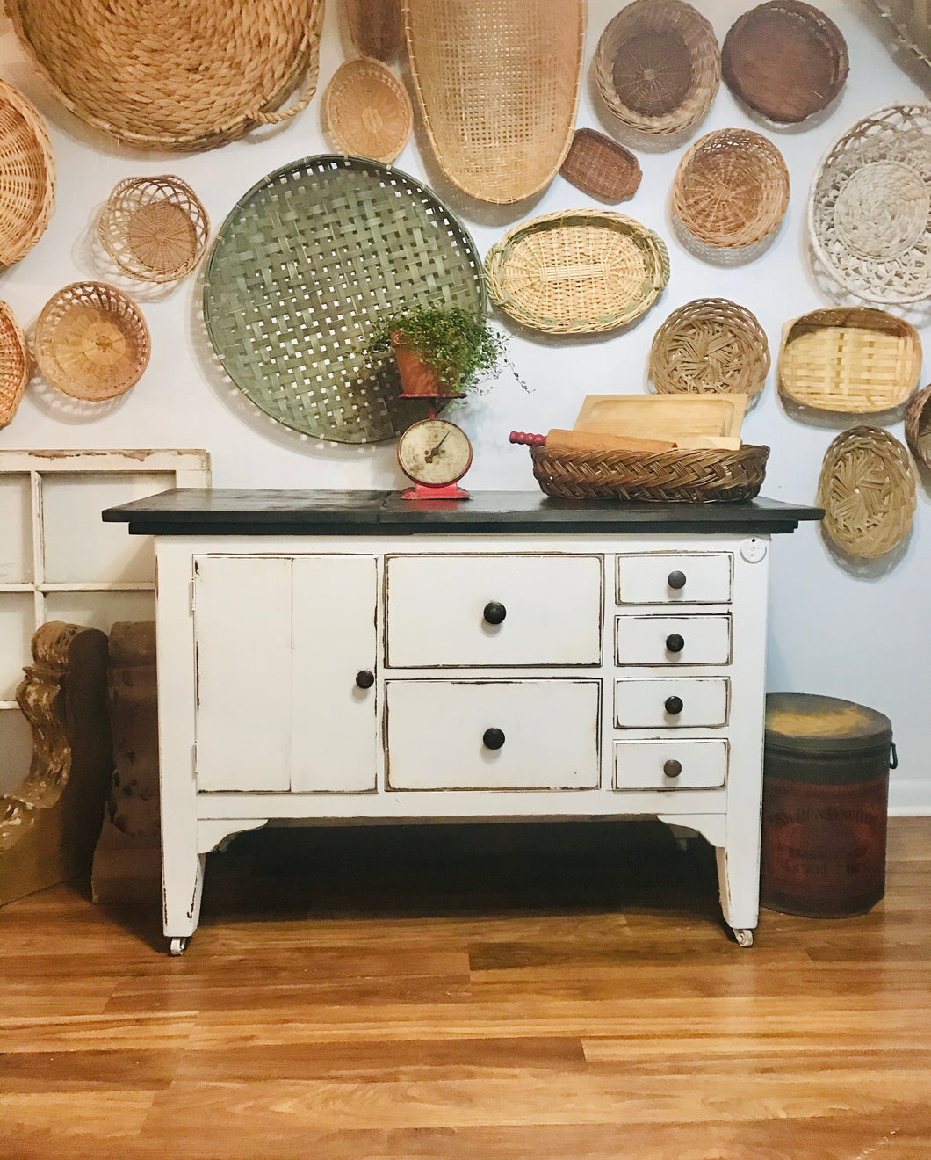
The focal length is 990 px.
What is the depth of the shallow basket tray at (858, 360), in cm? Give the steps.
Edges: (777, 360), (922, 360)
Real size ≈ 37.4 cm
Size in the image = 922 − 777 = 145 px
Depth = focal length × real size ÷ size in the image = 990 × 37.4 ÷ 145 = 255.4 cm
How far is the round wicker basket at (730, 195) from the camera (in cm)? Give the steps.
Edges: (731, 128), (731, 248)
Real size ≈ 30.4 cm
Size in the image = 248 − 128 = 120 px
Depth = focal length × real size ÷ size in the image = 990 × 30.4 ÷ 120 = 250.8 cm
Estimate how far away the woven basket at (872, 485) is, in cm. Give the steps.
Edges: (866, 426), (866, 558)
Real size ≈ 34.9 cm
Size in the image = 558 − 426 = 132 px
Depth = focal length × real size ÷ size in the image = 990 × 34.9 ÷ 132 = 261.8 cm
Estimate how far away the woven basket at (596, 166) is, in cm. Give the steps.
Edges: (568, 151), (638, 186)
Real size ≈ 19.6 cm
Size in the image = √((638 − 568)² + (186 − 151)²) = 78 px
Depth = focal length × real size ÷ size in the image = 990 × 19.6 ÷ 78 = 248.8 cm
